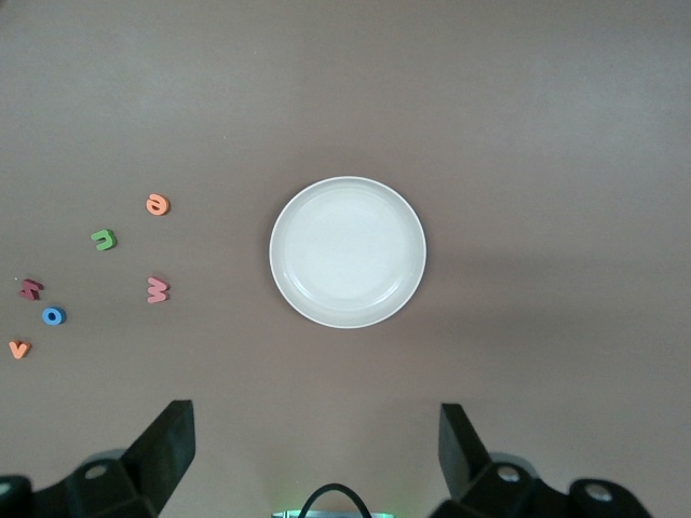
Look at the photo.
The plate sits 550 mm from the camera.
The plate is roughly 198 mm across.
